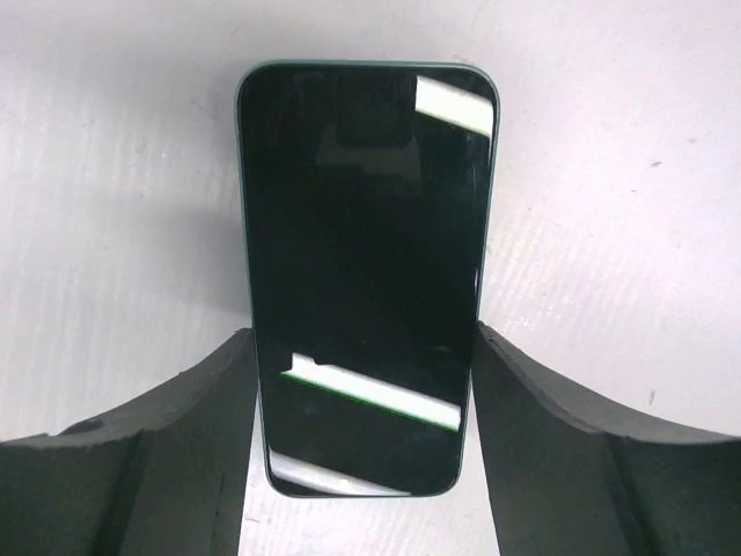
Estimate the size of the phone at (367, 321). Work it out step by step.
True size ≈ 14.3 cm
Endpoints: (367, 63), (367, 495)
Apparent size = 495 - 63 = 432 px
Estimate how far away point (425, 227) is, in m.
0.134
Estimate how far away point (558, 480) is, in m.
0.076
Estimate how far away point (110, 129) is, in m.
0.139
